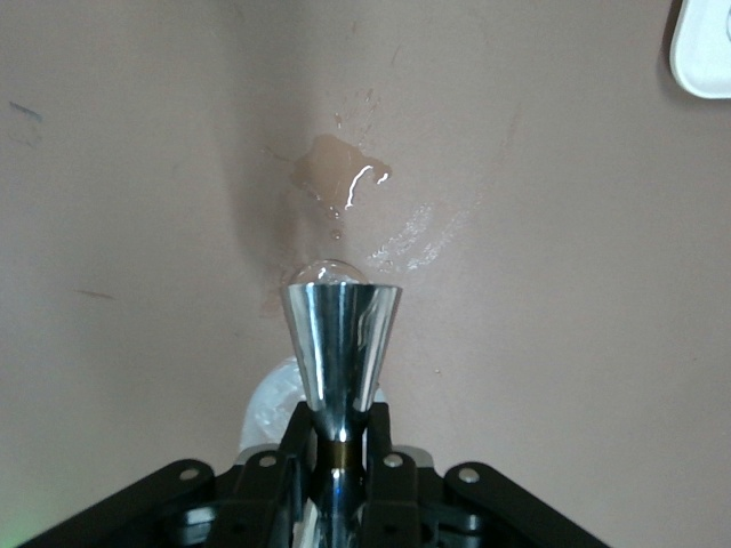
Locate the steel jigger and estimate the distance from the camera (meters). Answer: (342, 331), 0.133 m
Are the camera and point (565, 289) separated by more than 0.7 m? Reply YES or NO. Answer: NO
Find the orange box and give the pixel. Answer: not in this picture
Give the pixel coordinates of a pale wet puddle. Answer: (337, 184)
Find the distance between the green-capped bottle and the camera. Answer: green-capped bottle not found
